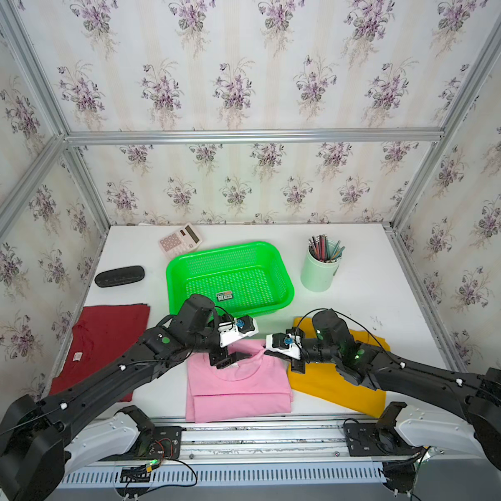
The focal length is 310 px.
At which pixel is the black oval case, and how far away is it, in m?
(121, 275), 1.037 m
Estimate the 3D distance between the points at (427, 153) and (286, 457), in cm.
102.0
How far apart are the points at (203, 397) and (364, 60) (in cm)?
100.7
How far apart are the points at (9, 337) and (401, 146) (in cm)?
128.4
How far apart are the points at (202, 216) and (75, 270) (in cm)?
50.4
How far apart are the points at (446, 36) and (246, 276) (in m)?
0.870
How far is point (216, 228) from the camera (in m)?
1.235
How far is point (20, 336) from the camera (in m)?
0.802
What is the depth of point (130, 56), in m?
0.822
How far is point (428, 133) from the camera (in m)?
0.966
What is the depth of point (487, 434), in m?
0.427
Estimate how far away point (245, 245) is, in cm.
103.6
